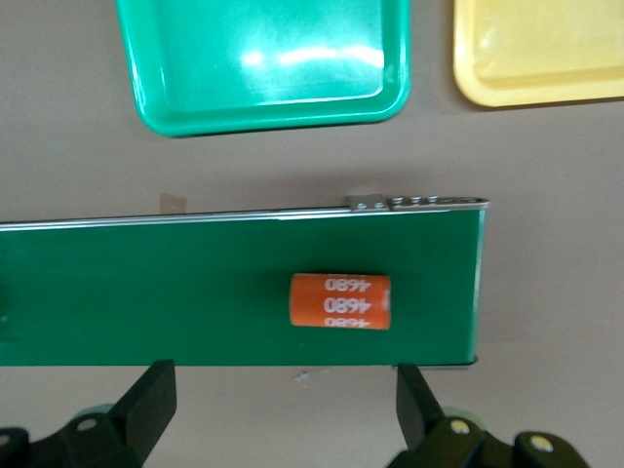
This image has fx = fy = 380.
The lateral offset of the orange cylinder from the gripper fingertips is 30 mm to the right.
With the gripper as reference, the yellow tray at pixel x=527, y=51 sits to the right.
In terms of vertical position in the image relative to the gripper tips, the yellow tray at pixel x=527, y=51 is further up.
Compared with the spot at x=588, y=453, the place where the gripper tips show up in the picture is higher.
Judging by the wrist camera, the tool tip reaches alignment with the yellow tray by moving up.
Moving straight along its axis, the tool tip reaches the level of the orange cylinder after 138 mm.
